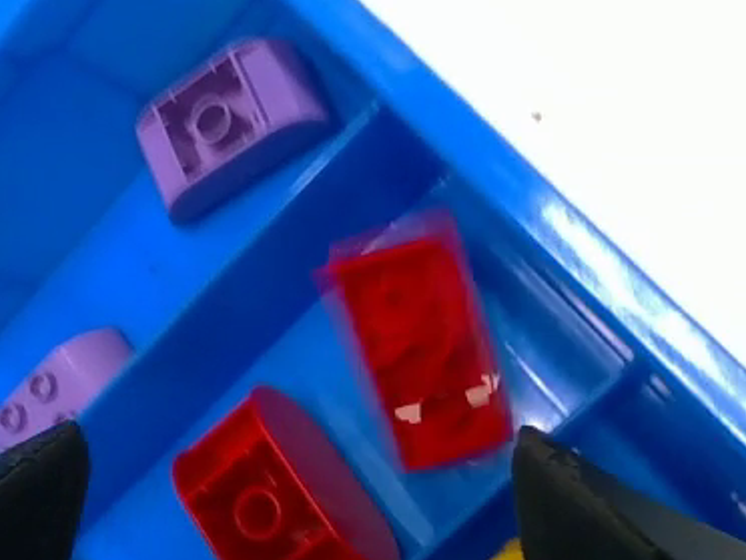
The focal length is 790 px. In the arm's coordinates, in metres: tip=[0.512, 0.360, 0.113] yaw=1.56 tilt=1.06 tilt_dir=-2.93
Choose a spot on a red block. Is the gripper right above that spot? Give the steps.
Red block: pixel (295, 530)
Where the gripper would land: (393, 450)
Gap right in the image ≈ -0.021 m
Gap up in the image ≈ -0.020 m
Image right, in the arm's axes = (cos(yaw), sin(yaw)) = (cos(1.56), sin(1.56)) = (0.011, 1.000)
Image up, in the arm's axes = (-sin(yaw), cos(yaw)) = (-1.000, 0.011)
Move = gap right × image right + gap up × image up = -0.021 × (0.011, 1.000) + (-0.020) × (-1.000, 0.011) = (0.020, -0.021) m
Target = tip + move = (0.512, 0.360) + (0.020, -0.021) = (0.532, 0.339) m
Distance to move = √(0.020² + (-0.021)²) = 0.029 m
Lined up (within 0.02 m)? 0.029 ≥ 0.02, so no
